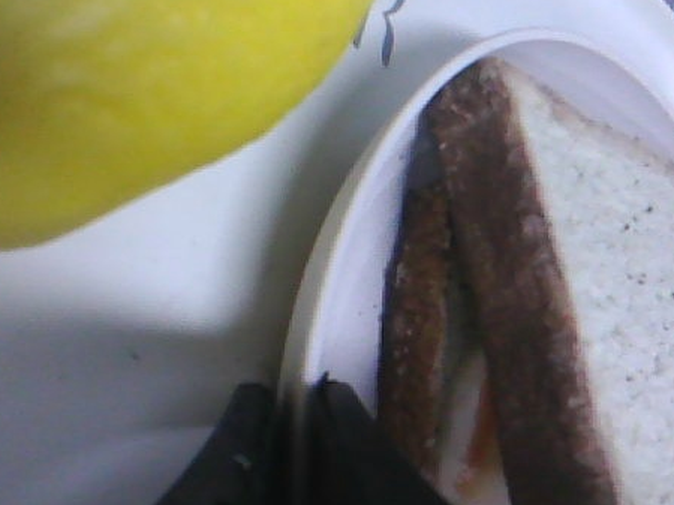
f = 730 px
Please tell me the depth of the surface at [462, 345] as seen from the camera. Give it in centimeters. 16.9 cm.
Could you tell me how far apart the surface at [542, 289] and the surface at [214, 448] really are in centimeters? 7.8 cm.
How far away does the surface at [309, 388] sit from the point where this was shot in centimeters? 11.6 cm.
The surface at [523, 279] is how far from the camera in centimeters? 15.0 cm.
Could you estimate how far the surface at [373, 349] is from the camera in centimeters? 16.1 cm.
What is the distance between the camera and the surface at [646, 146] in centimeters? 20.2 cm.
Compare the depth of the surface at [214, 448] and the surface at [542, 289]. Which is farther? The surface at [542, 289].
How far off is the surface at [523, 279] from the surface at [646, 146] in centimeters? 7.6 cm.
